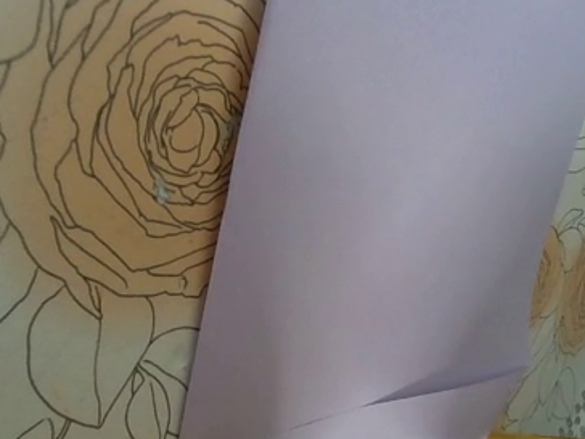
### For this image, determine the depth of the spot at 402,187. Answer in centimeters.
10.1

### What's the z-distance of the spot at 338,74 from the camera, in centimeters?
8.6

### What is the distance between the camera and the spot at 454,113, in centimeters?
10.7

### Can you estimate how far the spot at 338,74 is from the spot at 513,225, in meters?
0.065

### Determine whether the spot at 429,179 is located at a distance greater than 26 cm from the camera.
No

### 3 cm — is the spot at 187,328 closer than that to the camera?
No

